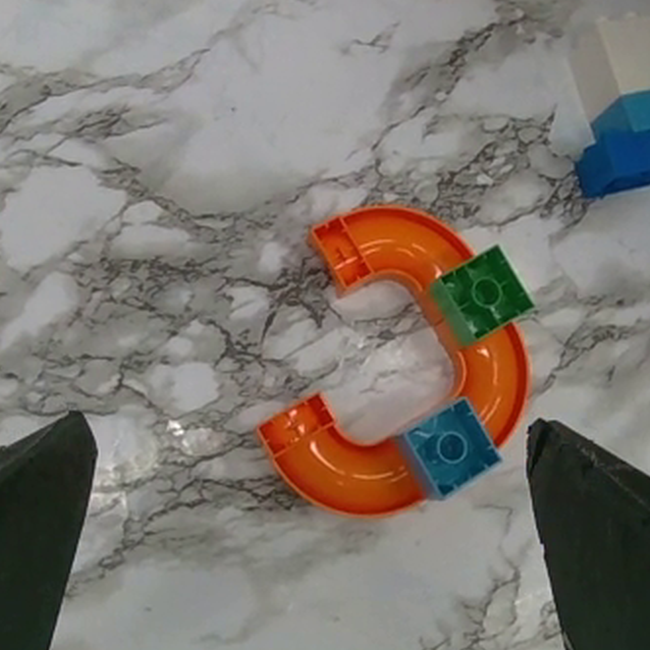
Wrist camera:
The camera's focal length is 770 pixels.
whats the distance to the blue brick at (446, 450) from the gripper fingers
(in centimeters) 19 cm
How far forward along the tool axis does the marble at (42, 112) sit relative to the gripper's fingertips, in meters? 0.22 m
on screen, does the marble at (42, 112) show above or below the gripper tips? above
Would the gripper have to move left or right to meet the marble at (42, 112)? left
